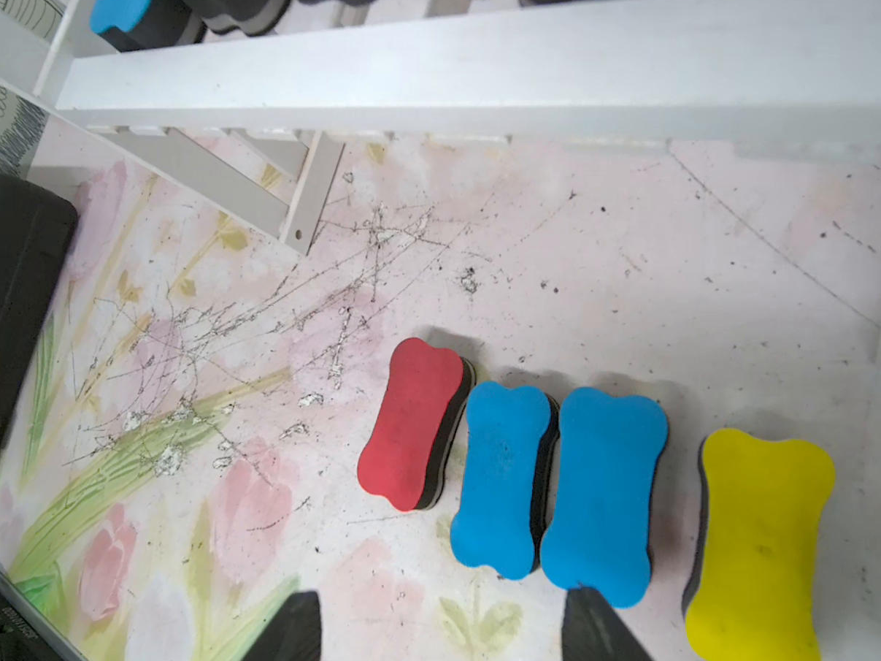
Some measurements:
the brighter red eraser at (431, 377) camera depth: 9 inches
